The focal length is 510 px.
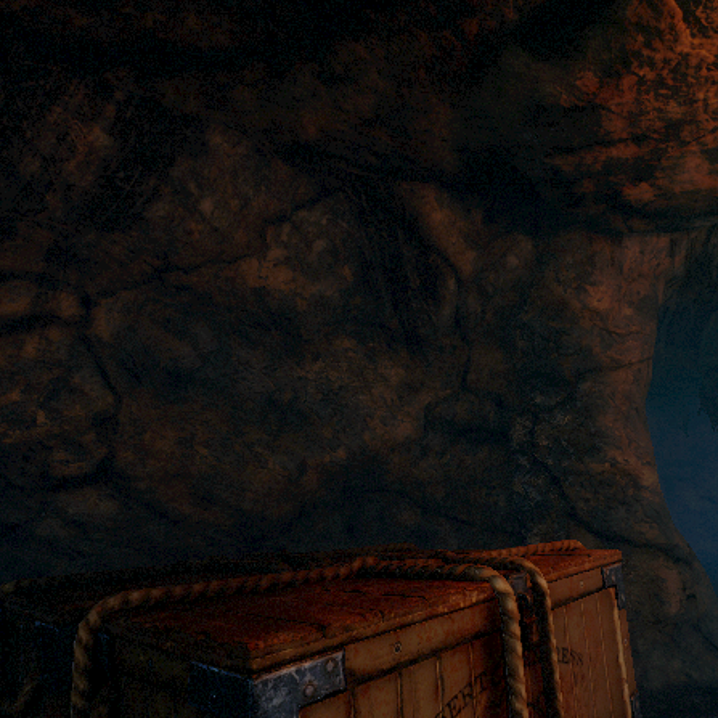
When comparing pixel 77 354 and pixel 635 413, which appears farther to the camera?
pixel 635 413

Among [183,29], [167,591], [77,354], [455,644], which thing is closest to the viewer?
[455,644]

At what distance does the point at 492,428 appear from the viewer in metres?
6.47

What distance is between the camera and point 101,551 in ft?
15.4

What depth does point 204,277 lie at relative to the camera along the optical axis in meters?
5.19

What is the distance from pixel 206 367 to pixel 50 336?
4.71ft

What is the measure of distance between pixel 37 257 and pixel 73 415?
1.30m

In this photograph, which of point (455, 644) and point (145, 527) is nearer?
point (455, 644)

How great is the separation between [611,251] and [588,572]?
464 centimetres

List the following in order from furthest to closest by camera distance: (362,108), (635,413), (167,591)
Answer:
(635,413)
(362,108)
(167,591)

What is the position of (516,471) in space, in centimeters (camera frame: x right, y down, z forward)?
(199, 143, 620)

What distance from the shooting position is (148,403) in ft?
16.0

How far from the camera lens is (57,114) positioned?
4006 millimetres

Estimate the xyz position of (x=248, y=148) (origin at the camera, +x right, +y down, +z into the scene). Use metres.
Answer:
(-0.94, -1.80, 4.80)

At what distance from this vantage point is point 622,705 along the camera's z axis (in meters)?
2.05

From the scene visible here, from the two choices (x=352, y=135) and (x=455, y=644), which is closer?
(x=455, y=644)

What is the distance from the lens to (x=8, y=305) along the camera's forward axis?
4397 millimetres

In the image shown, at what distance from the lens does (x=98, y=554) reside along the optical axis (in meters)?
4.70

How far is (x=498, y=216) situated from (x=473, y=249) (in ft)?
1.97

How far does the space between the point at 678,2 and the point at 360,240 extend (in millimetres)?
3233

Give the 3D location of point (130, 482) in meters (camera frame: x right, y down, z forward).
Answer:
(-1.99, 1.12, 4.65)

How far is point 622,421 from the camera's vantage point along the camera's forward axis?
220 inches

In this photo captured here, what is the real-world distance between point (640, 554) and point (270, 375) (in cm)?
447
